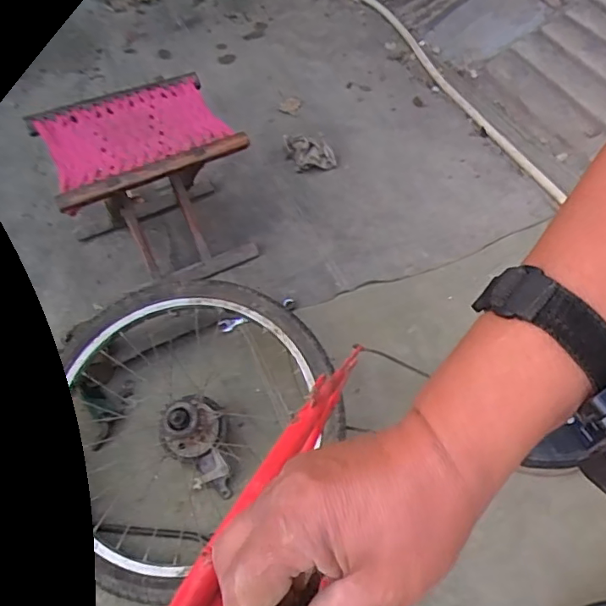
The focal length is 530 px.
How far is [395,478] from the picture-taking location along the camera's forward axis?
23.1cm

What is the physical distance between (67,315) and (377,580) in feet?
3.097

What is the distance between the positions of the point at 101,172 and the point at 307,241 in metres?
0.467

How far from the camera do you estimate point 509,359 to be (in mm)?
232

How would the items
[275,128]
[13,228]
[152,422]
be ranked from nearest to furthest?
1. [152,422]
2. [13,228]
3. [275,128]

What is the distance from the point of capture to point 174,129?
91.5 cm

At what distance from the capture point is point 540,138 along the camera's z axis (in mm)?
1263

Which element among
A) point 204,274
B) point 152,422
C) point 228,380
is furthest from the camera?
point 204,274

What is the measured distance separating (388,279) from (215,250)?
363 mm

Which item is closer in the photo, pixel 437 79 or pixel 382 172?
pixel 382 172

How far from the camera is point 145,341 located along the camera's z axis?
0.944 meters

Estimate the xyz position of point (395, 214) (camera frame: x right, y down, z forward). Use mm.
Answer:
(212, -202, 1218)

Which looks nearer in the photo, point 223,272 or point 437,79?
point 223,272

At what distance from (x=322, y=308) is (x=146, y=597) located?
56.0cm

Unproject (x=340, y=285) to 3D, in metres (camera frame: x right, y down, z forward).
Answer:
(0.077, -0.035, 1.088)

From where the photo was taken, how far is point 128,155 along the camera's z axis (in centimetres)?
86.1

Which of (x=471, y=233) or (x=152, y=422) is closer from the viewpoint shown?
(x=152, y=422)

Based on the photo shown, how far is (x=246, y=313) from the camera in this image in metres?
0.881

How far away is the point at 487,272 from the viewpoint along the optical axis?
1.076m

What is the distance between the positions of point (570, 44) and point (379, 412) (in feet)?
3.621

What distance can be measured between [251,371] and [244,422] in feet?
0.317

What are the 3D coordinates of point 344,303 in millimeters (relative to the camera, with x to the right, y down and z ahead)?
(82, 1, 1050)

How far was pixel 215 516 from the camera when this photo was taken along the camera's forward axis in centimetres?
80.8
